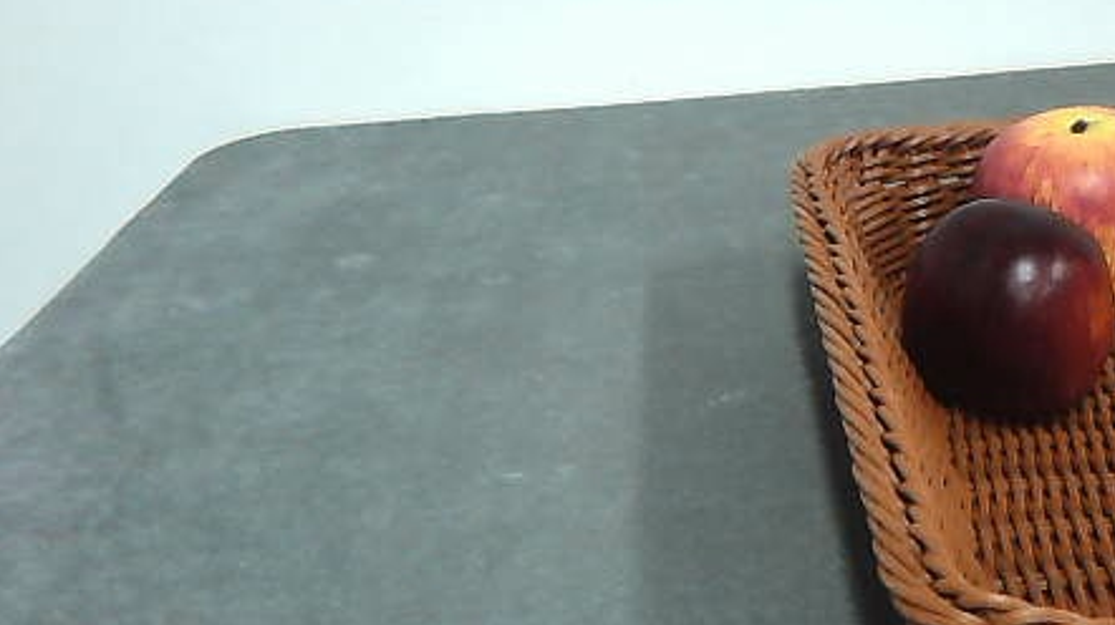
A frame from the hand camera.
1. If this photo were rotated 180 degrees, would the red apple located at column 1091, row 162 end up right of centre?
No
2. Would panning the wrist camera slightly right bring the red apple nearer the image centre?
Yes
3. If each object's y is its pixel distance from the top edge of the image, which is farther from zero, the dark maroon fruit located at column 1012, row 291 or the red apple?
The dark maroon fruit
